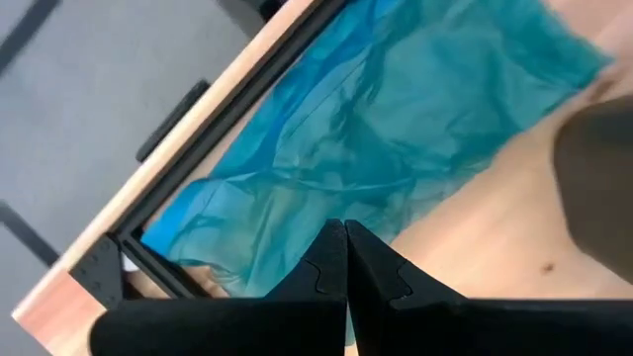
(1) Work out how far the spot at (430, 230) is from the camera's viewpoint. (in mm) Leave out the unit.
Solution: 321
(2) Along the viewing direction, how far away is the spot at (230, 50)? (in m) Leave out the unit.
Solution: 1.063
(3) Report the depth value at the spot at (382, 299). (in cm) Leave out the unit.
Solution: 6.3
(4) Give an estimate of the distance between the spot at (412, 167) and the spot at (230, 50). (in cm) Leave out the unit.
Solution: 95.5
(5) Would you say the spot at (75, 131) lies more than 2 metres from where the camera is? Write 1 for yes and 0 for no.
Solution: 0
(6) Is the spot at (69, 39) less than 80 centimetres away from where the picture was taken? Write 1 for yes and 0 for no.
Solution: 0
